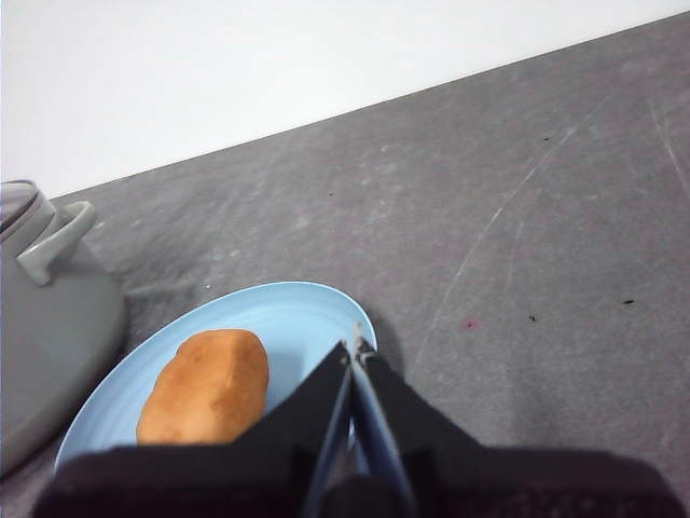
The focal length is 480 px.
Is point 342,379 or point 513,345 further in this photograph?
point 513,345

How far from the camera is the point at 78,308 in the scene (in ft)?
1.116

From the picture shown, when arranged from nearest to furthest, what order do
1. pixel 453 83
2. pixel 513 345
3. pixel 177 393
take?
pixel 177 393, pixel 513 345, pixel 453 83

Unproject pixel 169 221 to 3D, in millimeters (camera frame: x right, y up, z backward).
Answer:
(-233, 45, -619)

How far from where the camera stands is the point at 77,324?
1.107ft

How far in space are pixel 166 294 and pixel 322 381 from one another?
399 mm

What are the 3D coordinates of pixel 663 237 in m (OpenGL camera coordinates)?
(0.196, 0.012, -0.309)

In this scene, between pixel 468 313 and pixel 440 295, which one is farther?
pixel 440 295

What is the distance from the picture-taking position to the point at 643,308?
269 millimetres

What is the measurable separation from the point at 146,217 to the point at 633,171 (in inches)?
22.45

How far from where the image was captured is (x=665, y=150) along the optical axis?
387mm

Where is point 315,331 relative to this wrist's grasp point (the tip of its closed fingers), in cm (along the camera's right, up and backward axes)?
(-2.6, -2.6, -20.1)

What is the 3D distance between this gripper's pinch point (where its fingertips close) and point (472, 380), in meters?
0.154

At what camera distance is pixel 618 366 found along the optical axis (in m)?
0.245

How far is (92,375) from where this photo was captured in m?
0.343

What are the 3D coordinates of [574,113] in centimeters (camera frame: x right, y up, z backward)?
(22.3, 14.5, -49.4)

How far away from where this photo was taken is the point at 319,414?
88 millimetres

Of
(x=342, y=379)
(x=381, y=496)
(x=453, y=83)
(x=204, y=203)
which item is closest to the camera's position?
(x=381, y=496)

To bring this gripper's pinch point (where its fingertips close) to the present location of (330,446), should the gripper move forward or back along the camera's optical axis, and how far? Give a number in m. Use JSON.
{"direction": "back", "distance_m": 0.046}

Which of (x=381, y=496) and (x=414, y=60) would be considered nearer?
(x=381, y=496)

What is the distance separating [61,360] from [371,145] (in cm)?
41.5

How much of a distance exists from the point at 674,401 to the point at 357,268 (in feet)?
0.759

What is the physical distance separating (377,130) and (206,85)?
1.015 ft

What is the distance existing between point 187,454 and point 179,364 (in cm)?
23.1

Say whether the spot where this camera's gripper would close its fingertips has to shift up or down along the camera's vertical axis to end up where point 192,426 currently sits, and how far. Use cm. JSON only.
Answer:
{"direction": "down", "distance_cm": 5.7}

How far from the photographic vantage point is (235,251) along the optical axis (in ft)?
1.607

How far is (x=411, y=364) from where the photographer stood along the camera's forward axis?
0.292m
